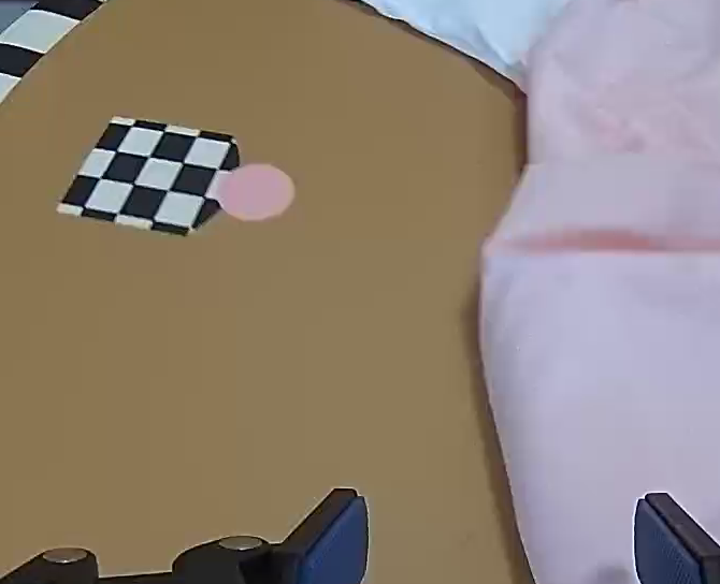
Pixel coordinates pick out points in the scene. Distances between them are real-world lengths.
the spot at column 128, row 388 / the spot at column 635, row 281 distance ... 15.6 cm
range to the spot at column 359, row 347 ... 24.0 cm
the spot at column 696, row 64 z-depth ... 32.4 cm
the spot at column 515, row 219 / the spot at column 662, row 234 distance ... 5.0 cm
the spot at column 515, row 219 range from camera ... 25.2 cm
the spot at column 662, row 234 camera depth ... 25.0 cm
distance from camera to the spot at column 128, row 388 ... 22.2 cm
